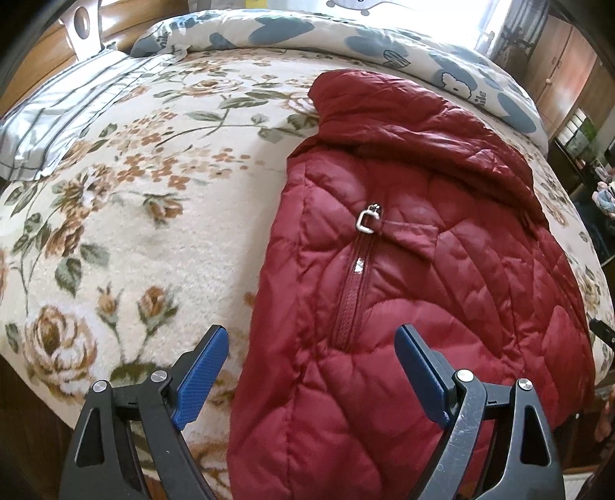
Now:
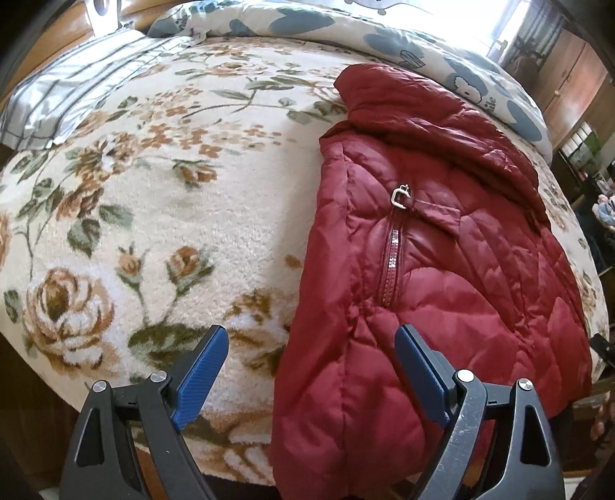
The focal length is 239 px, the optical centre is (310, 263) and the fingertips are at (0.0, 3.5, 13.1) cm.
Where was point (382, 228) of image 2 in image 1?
[344, 258]
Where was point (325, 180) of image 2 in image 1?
[280, 211]
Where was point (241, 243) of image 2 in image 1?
[202, 282]
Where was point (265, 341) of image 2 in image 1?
[225, 380]
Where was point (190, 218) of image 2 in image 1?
[158, 256]
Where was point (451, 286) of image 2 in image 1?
[421, 319]
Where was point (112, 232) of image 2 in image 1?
[91, 272]
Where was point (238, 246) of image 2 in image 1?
[200, 286]
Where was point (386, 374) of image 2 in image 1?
[335, 420]
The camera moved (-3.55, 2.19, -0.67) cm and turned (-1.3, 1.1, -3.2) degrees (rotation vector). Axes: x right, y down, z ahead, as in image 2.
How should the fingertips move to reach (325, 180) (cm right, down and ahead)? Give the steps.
Match in image 1: (280, 211)
Lens distortion: small
With the camera's turn undone = (280, 211) rotated by (1.3, -1.1, 3.2) degrees = (278, 203)
Shift in x = 278 - 325 = -47 px
Pixels from centre = 278 - 310 = -32 px
Depth = (focal length * move right - pixels from centre * move ahead) / shift = (239 * (-3.55) - (-32) * (-0.67)) / (-47) = (-848.45 - 21.44) / (-47) = -869.89 / (-47) = 18.5 cm
Right of the camera: about 1.2 cm
Down from the camera: about -6.7 cm
Offset = (right, down, depth) - fingertips = (1.2, -6.7, 18.5) - (0.0, 3.5, 13.1) = (1.2, -10.2, 5.4) cm
Would the fingertips close on that exact spot? no
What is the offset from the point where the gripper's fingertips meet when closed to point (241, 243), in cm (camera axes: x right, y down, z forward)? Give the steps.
Match in image 1: (202, 282)
Lens distortion: too large to triangulate
Depth by eye: about 18.4 cm
Right of the camera: about -5.5 cm
Down from the camera: about -1.6 cm
Offset = (right, down, depth) - fingertips = (-5.5, -1.6, 18.4) - (0.0, 3.5, 13.1) = (-5.5, -5.1, 5.3) cm
Would the fingertips close on that exact spot? no
